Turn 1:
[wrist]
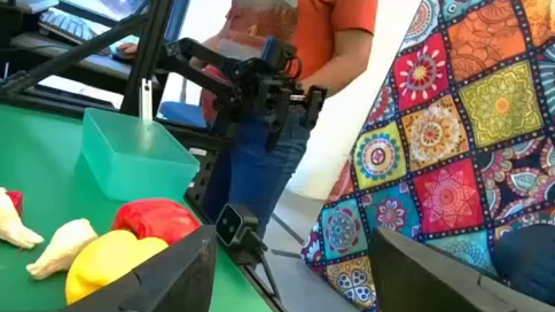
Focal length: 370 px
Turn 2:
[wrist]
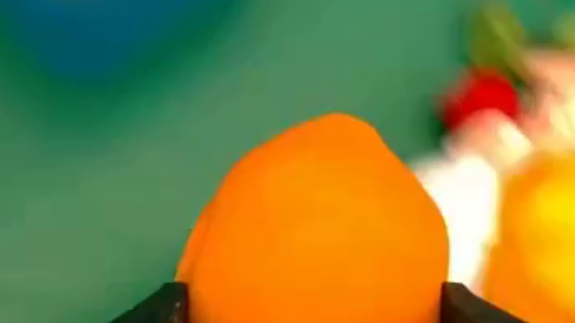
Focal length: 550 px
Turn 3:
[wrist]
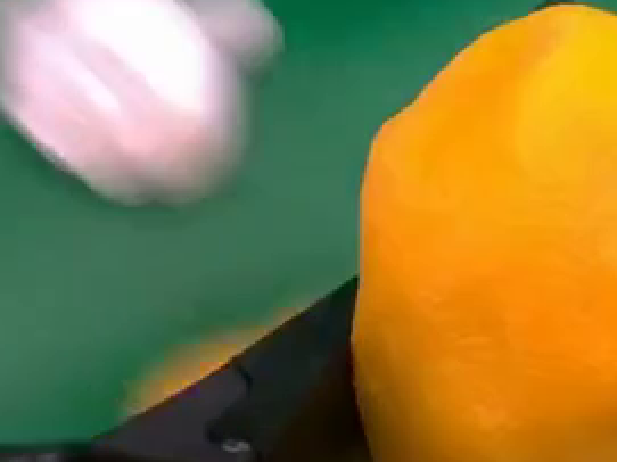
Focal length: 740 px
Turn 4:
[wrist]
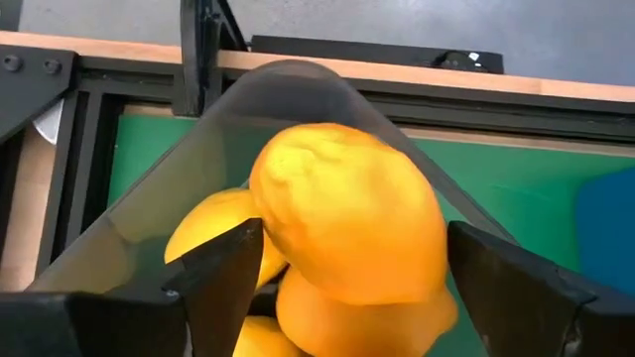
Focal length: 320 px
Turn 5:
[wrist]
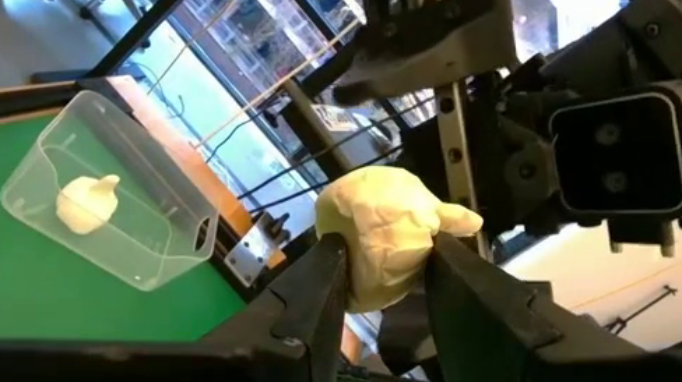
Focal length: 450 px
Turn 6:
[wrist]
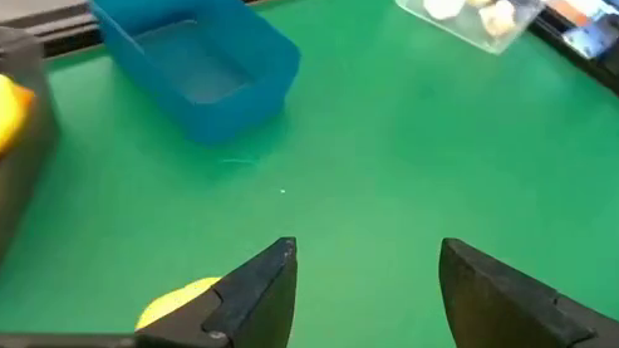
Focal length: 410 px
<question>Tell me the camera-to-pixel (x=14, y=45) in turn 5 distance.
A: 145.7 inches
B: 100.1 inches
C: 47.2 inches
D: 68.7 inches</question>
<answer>D</answer>
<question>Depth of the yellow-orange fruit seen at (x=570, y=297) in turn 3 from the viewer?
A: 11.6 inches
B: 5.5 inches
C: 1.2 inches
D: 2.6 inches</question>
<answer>D</answer>
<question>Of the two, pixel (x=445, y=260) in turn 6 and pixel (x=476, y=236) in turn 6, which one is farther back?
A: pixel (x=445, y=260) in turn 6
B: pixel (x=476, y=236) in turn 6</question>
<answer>B</answer>
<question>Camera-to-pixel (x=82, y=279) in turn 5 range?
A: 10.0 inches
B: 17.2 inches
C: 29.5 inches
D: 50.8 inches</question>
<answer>B</answer>
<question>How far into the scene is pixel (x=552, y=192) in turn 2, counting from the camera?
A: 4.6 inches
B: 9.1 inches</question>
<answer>B</answer>
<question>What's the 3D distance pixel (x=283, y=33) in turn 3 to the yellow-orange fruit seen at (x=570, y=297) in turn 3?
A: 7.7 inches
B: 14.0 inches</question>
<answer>A</answer>
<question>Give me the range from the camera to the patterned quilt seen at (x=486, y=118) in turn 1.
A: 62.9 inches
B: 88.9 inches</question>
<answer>A</answer>
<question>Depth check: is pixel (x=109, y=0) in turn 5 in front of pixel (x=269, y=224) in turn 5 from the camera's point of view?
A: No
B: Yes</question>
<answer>A</answer>
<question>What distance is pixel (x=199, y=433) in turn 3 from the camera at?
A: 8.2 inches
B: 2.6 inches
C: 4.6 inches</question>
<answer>B</answer>
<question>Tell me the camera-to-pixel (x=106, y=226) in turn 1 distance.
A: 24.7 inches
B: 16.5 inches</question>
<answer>B</answer>
